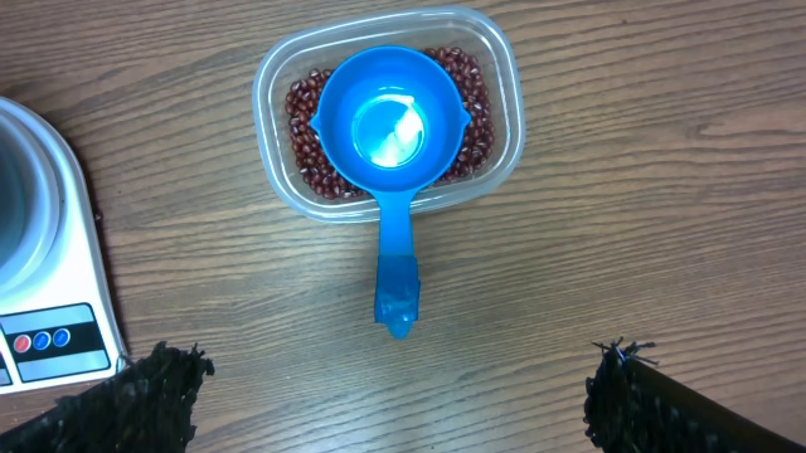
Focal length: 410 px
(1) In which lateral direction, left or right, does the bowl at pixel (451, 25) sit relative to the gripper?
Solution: right
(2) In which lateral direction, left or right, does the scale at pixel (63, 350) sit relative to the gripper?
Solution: left
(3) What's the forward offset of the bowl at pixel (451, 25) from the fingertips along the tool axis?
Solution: 19.8 cm
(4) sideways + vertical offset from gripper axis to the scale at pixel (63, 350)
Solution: left: 25.1 cm, then down: 13.9 cm
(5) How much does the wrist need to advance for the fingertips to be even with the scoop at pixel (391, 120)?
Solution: 20.8 cm
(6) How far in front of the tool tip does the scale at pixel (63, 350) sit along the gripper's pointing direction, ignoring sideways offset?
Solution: 16.1 cm
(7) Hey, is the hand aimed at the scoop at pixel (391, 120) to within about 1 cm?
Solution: no
